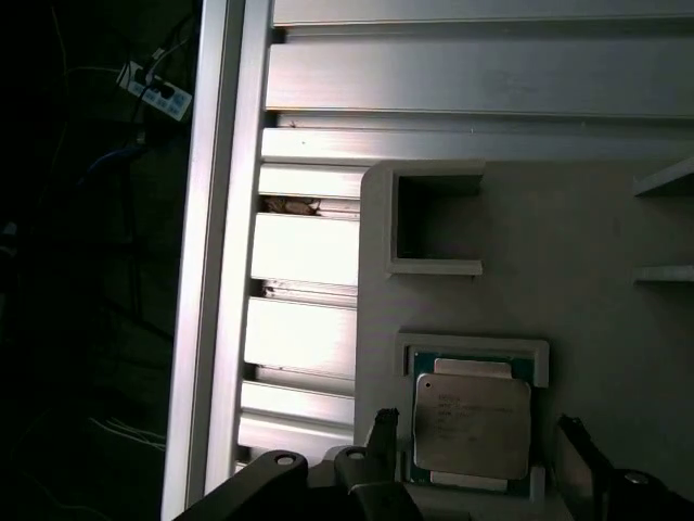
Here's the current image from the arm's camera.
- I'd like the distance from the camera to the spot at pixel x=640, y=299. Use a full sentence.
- The spot at pixel x=640, y=299 is at a depth of 150 mm.
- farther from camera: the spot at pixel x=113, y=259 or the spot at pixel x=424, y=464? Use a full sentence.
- Between the spot at pixel x=113, y=259 and the spot at pixel x=424, y=464, the one lying at greater depth is the spot at pixel x=113, y=259.
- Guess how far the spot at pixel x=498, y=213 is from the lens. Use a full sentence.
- Seen from the camera, the spot at pixel x=498, y=213 lies at a depth of 161 mm.
